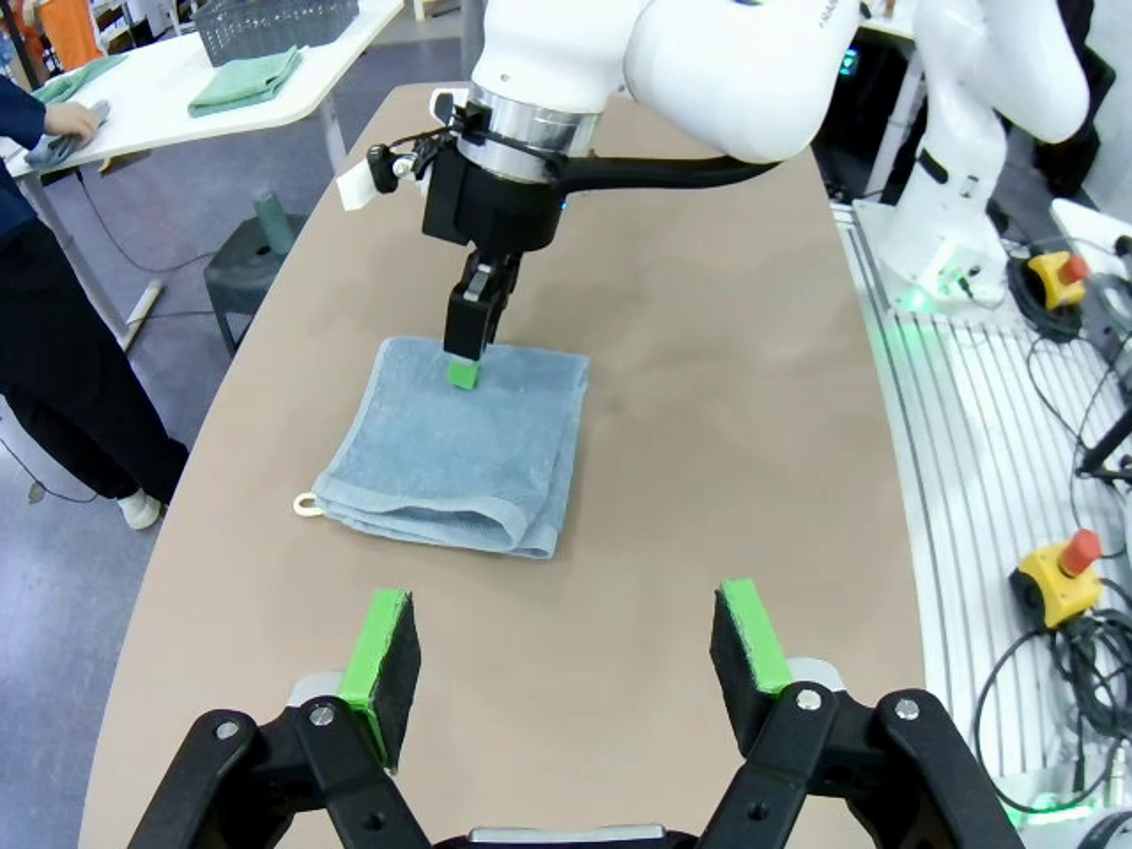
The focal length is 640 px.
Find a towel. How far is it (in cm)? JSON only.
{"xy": [443, 464], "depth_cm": 48.9}
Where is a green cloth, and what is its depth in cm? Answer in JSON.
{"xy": [244, 80], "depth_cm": 88.7}
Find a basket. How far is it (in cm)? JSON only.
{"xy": [237, 27], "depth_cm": 93.7}
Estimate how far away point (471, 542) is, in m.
0.451
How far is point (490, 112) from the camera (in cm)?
35.4
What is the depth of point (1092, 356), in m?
0.742
